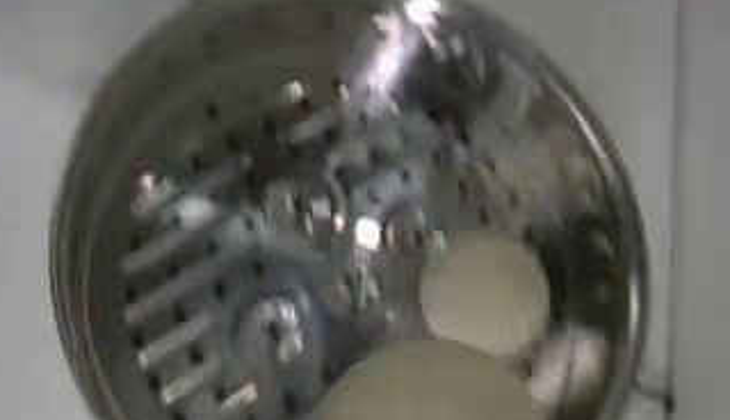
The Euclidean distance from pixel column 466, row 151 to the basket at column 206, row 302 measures 17 centimetres.
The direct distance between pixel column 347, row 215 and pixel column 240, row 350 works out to 10 centimetres.
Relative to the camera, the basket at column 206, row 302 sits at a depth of 40 centimetres.
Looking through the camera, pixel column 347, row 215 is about 44 centimetres away.
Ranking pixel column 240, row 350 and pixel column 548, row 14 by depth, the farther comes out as pixel column 548, row 14.
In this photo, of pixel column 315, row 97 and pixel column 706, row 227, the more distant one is pixel column 706, row 227.
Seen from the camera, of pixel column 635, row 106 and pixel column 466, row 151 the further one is pixel column 635, row 106.
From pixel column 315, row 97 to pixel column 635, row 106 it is 39 centimetres.
